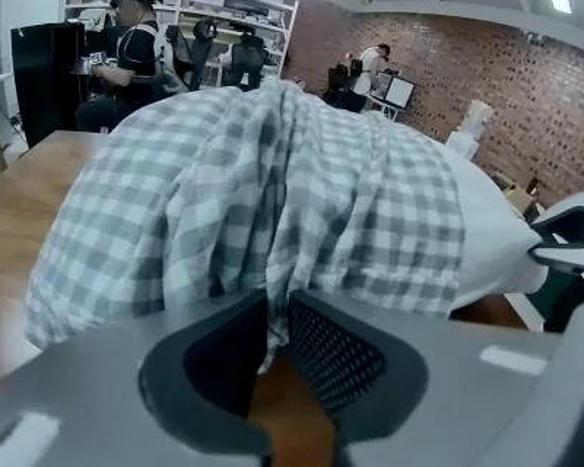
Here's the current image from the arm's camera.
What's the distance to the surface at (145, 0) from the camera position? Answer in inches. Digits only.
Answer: 25
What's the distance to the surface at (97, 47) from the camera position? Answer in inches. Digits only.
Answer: 41
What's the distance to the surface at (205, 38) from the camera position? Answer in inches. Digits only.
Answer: 38
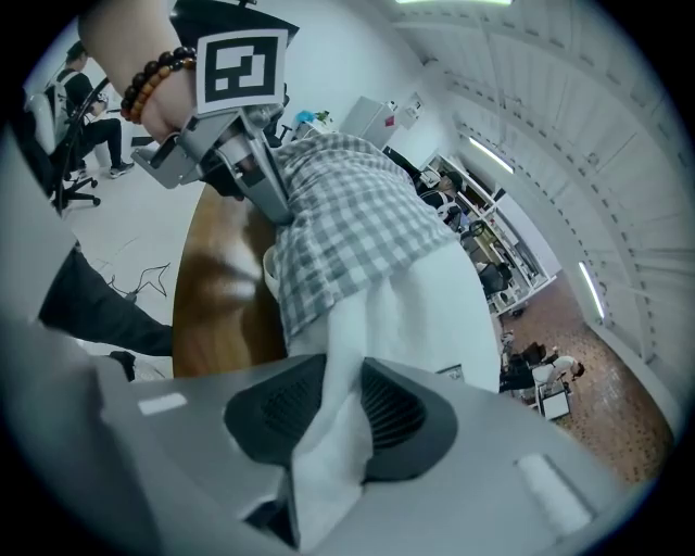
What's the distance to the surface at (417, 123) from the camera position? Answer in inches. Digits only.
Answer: 82
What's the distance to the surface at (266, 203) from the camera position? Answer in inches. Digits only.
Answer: 6
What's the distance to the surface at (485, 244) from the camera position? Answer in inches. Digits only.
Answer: 102
